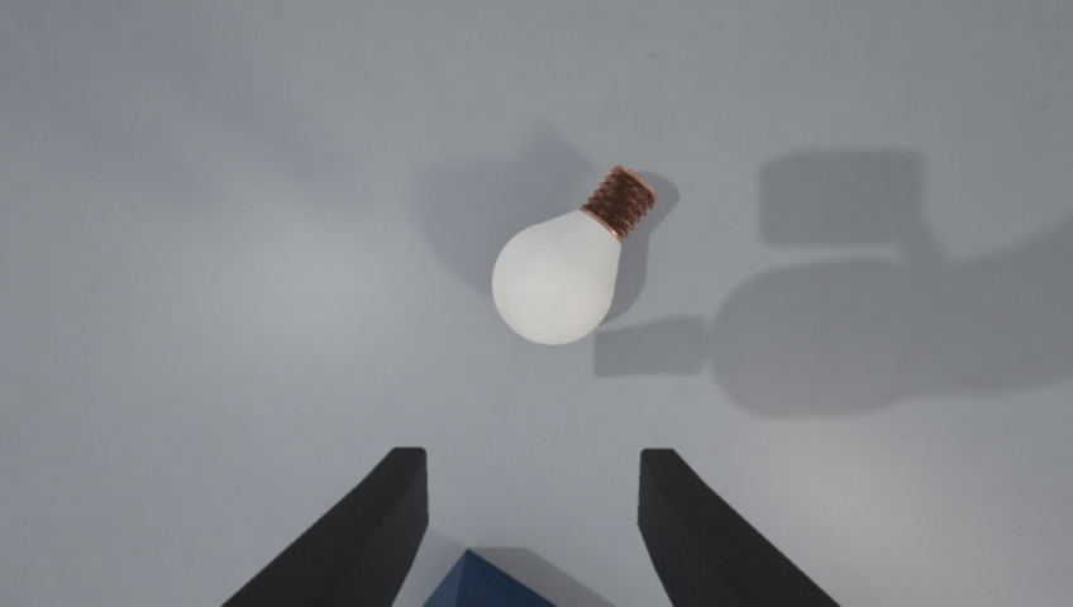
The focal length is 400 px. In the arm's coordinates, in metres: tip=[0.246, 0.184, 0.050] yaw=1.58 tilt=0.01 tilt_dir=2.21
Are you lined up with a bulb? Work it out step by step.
Bulb: pixel (570, 263)
Where the gripper would land: (532, 368)
Offset right in the image ≈ 0.015 m
Offset up in the image ≈ 0.058 m
Image right, in the arm's axes = (cos(yaw), sin(yaw)) = (cos(1.58), sin(1.58)) = (-0.009, 1.000)
Image up, in the arm's axes = (-sin(yaw), cos(yaw)) = (-1.000, -0.009)
Move = offset right × image right + offset up × image up = 0.015 × (-0.009, 1.000) + 0.058 × (-1.000, -0.009) = (-0.058, 0.014) m
Target = tip + move = (0.246, 0.184) + (-0.058, 0.014) = (0.188, 0.198) m
Length of the move = √((-0.058)² + 0.014²) = 0.060 m
Lined up (within 0.02 m)? 0.060 ≥ 0.02, so no
